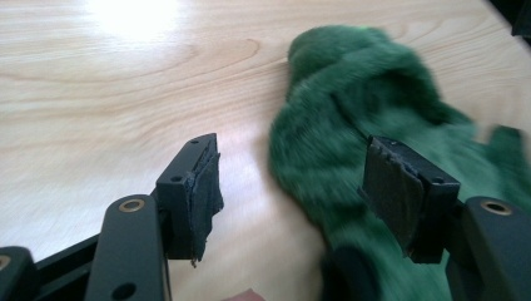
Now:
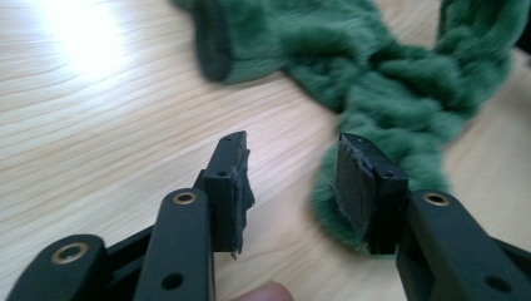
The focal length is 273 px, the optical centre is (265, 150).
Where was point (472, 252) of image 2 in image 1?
on the gripper
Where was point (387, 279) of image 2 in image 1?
out of view
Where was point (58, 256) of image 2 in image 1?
on the gripper
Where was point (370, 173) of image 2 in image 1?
on the gripper
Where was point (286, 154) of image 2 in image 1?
out of view
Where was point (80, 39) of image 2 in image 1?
hidden
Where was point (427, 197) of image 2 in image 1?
on the gripper
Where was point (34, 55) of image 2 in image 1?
hidden
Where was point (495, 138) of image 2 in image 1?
out of view
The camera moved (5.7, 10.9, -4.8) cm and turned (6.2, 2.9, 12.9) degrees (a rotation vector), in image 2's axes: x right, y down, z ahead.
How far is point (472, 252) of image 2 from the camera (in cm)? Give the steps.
In image 1: it moves with the camera, so can't triangulate
Depth by eye ≈ 5.2 cm
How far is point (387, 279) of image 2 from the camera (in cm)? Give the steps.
In image 1: out of view, so can't triangulate
Depth by eye ≈ 12.2 cm
